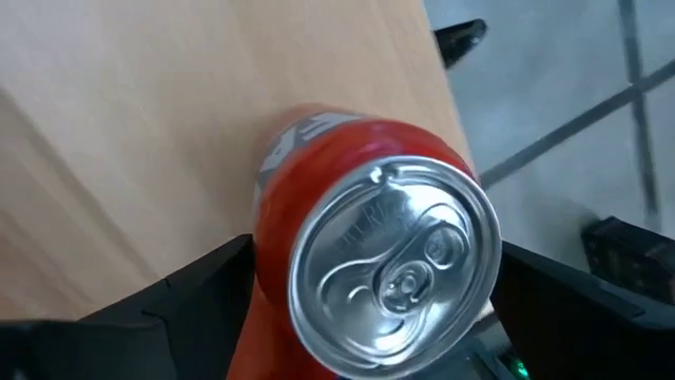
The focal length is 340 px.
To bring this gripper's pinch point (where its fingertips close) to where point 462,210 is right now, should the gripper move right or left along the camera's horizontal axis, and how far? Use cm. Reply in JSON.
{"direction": "right", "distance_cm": 2.0}

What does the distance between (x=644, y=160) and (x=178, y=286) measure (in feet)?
7.179

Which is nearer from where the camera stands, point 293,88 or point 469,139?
point 293,88

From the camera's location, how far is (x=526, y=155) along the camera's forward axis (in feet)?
4.757

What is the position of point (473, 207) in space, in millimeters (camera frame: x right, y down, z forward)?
(33, 4, 88)

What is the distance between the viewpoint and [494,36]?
1.248 meters

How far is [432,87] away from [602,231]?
6.083 ft

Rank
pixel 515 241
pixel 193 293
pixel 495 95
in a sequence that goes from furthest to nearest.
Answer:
pixel 515 241, pixel 495 95, pixel 193 293

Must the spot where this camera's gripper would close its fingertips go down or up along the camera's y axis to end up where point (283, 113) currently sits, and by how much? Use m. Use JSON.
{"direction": "up", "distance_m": 0.058}

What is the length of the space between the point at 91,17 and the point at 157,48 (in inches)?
1.07

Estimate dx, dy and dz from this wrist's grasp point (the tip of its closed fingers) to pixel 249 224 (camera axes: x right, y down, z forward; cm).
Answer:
(-6.3, 0.0, 8.1)

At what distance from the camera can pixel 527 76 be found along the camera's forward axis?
1.335m

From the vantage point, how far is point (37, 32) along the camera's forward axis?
0.143m

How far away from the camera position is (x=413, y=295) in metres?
0.089

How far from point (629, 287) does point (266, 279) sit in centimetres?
205.2

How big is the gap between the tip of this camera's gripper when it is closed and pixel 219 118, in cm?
11.0

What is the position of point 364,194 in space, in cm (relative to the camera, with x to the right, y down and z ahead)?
(0.5, 0.1, 8.0)

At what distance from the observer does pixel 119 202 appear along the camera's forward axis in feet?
0.559

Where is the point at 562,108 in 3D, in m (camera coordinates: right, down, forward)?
(0.920, -0.345, 1.429)

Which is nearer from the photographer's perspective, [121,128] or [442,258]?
[442,258]

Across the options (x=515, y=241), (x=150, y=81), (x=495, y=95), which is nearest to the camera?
(x=150, y=81)

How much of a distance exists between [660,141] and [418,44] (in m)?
2.095

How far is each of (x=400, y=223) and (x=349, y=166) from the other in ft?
0.061

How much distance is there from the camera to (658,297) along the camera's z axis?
144.6 centimetres

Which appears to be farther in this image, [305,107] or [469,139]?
[469,139]

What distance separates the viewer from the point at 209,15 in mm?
157

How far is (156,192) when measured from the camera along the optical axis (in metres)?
0.173
